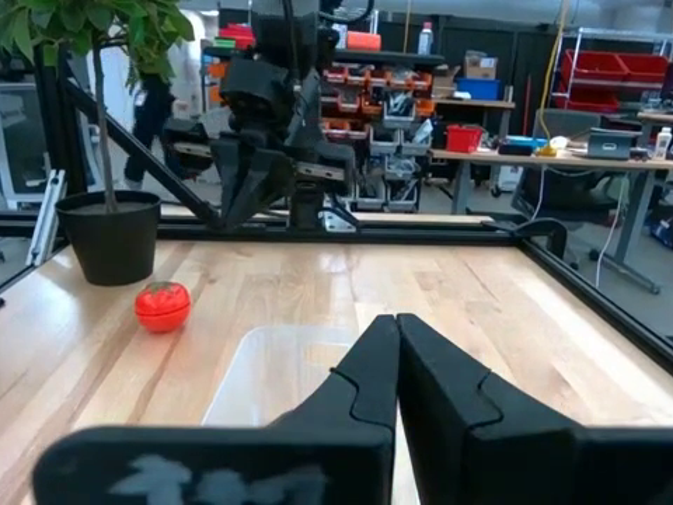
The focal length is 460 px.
[request] What's the depth to pixel (300, 413)?
[reply] 6 centimeters
[request] Could you estimate how far pixel (485, 298) is from the camera?
[reply] 59 centimeters
[request] How far does the camera sit from pixel (567, 72)?
[reply] 374 centimeters
[request] Work out which of pixel (468, 152) and pixel (624, 63) is closer to the camera.
[reply] Pixel (468, 152)
[request] Measure how far pixel (468, 152) and pixel (624, 63) are from each other.
[reply] 243 centimeters
